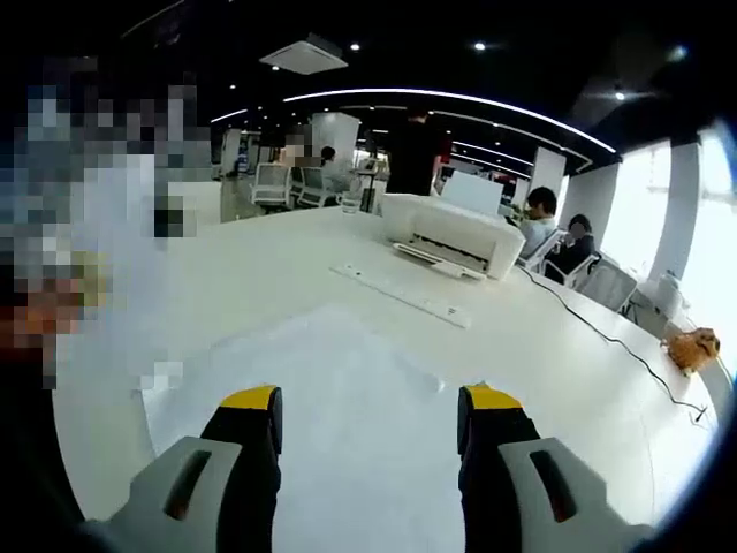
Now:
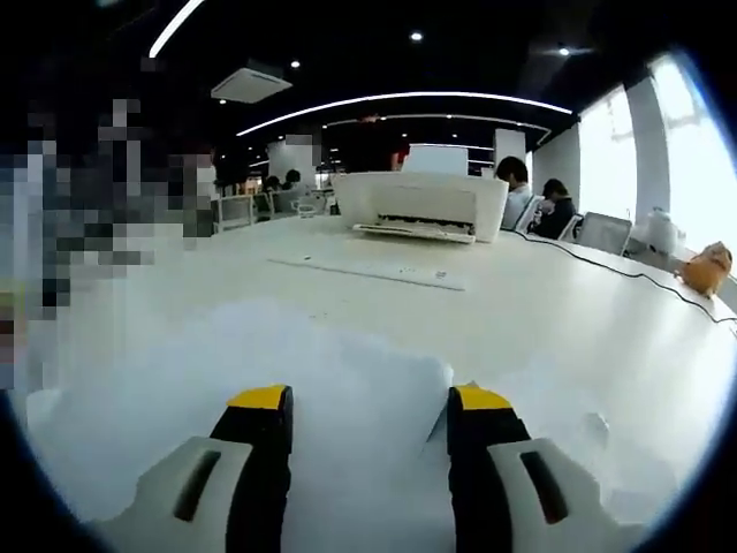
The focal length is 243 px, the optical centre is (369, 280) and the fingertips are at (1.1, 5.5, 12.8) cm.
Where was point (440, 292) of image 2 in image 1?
[448, 326]
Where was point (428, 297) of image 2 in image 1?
[438, 329]
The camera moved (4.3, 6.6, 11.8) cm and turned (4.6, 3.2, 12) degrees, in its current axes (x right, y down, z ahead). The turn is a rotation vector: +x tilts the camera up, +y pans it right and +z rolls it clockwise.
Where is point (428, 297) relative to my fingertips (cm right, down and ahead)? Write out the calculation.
In image 1: (438, 329)
Lens distortion: too large to triangulate
Depth ≈ 24.0 cm
Right of the camera ≈ 6.0 cm
Down from the camera ≈ 1.8 cm
Offset = (right, down, depth) − fingertips = (6.0, 1.8, 24.0) − (1.1, 5.5, 12.8) = (4.9, -3.7, 11.2) cm
Is that point where the fingertips would close? no
